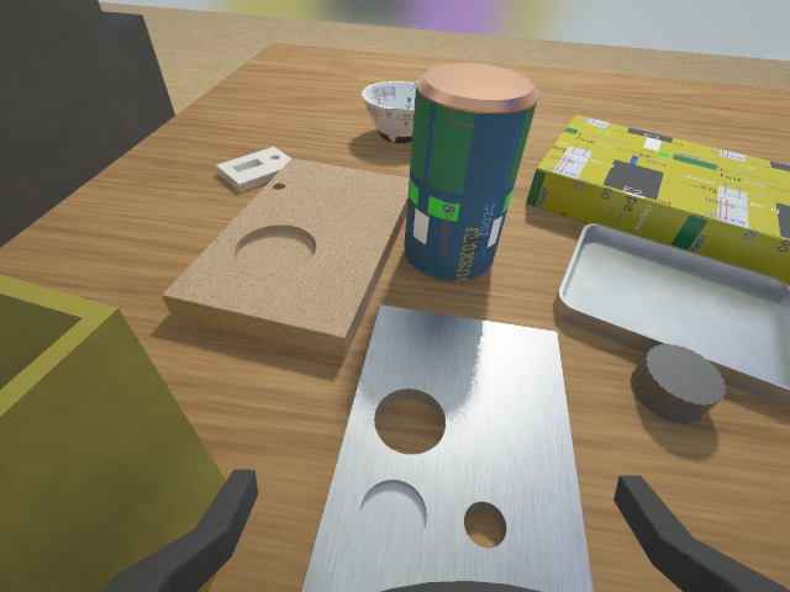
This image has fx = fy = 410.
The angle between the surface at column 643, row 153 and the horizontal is 0°.
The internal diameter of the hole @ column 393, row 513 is 3 cm.
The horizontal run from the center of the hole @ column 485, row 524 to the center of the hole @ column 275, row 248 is 20 cm.
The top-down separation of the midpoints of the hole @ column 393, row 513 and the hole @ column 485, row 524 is 4 cm.
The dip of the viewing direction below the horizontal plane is 45°.
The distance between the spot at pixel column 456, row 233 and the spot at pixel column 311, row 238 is 10 cm.
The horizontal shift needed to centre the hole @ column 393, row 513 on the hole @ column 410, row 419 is 4 cm.
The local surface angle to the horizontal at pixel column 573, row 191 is 90°.
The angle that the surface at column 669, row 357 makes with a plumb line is 90°.
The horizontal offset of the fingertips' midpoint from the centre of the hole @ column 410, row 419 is 5 cm.
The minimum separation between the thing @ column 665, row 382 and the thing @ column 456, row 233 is 11 cm.
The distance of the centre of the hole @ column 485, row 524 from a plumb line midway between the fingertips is 3 cm.
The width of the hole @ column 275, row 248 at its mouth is 5 cm.
